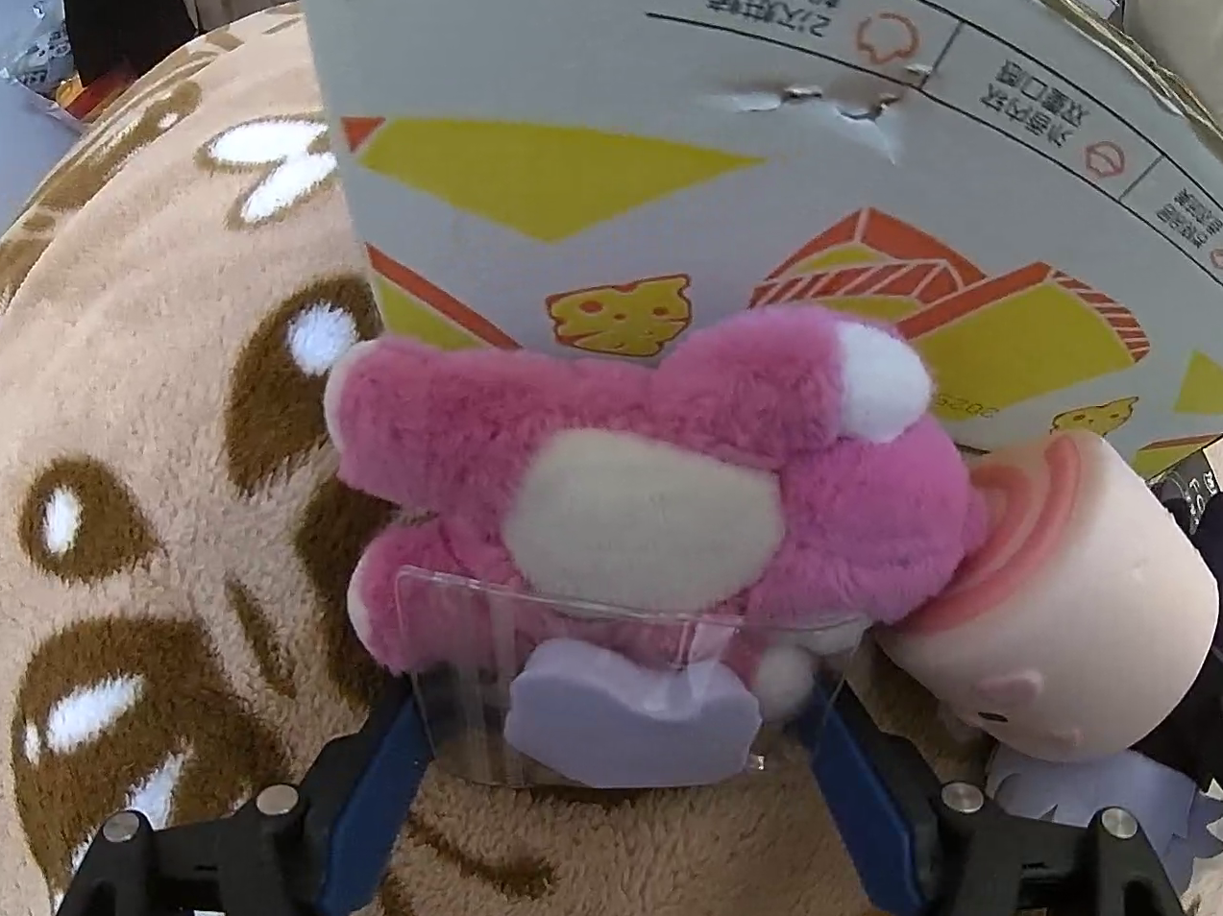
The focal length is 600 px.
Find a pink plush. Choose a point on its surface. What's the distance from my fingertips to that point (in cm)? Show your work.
Where the fingertips would meet: pixel (617, 677), depth ≈ 13.1 cm
Pink plush: pixel (773, 480), depth ≈ 8.6 cm
Forward = object depth - fingertip depth = 8.6 - 13.1 = -4.5 cm
Right of the fingertips ≈ 2.3 cm
Down from the fingertips ≈ -4.1 cm
Distance = √(forward² + right² + down²) = √((-4.5)² + 2.3² + (-4.1)²) = 6.5 cm
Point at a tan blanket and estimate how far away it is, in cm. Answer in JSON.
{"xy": [111, 536], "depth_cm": 10.7}
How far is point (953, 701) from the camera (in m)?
0.10
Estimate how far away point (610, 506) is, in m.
0.09
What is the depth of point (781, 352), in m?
0.08
